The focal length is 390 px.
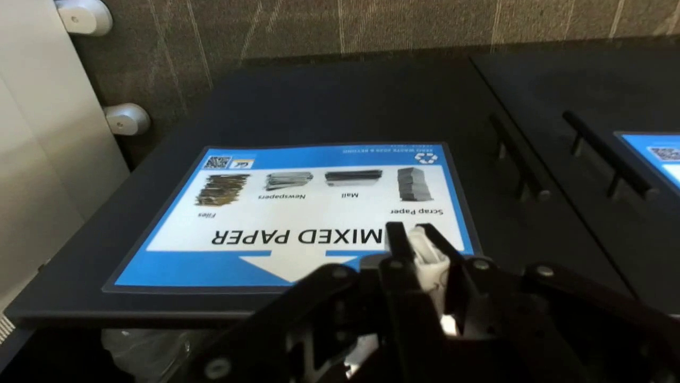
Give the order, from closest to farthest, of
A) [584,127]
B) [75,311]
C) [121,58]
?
[75,311] → [584,127] → [121,58]

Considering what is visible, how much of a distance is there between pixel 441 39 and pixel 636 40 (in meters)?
0.37

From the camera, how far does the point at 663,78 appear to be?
57.9cm

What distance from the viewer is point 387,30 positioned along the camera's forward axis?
774 mm

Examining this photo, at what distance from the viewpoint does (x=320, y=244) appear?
32.3 centimetres

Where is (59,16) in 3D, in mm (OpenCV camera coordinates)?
(-581, -365, 803)

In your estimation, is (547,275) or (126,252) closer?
(547,275)

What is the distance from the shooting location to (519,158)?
0.36 m

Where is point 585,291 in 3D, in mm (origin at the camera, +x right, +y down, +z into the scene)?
(67, 27, 108)

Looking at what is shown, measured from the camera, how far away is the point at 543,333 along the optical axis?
0.09 m

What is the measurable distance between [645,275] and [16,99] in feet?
3.12

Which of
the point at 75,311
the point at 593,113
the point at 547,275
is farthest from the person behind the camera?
the point at 593,113

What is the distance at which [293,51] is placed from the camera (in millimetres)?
812

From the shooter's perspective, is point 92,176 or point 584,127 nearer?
point 584,127

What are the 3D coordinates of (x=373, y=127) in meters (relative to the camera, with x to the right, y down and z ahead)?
(0.042, -0.085, 0.503)

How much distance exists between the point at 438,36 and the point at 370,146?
0.44 metres

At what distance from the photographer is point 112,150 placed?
3.151ft

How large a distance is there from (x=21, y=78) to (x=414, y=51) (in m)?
0.75

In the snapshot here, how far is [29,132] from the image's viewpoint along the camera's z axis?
0.74 meters

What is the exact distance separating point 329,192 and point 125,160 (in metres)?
0.83

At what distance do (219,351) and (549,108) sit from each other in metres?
0.55

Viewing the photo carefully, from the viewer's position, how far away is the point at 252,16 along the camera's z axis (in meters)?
0.78

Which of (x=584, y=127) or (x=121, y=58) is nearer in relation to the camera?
(x=584, y=127)
